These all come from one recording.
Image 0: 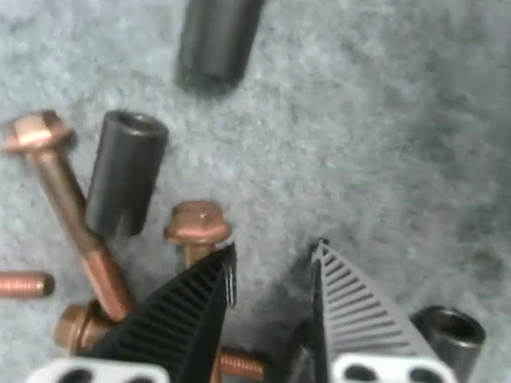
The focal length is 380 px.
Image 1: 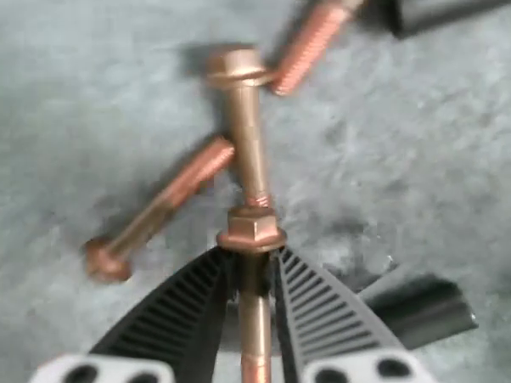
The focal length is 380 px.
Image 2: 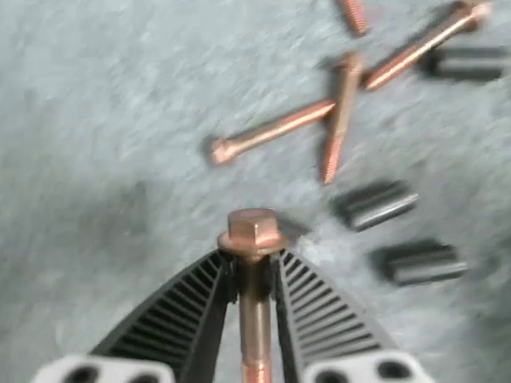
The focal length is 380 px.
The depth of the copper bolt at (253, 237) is 12.0 cm.
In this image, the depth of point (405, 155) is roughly 21.8 cm.
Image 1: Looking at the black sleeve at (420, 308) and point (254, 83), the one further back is the black sleeve at (420, 308).
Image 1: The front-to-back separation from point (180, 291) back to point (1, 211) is 4.3 cm.
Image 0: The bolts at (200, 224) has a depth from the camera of 11.5 cm.
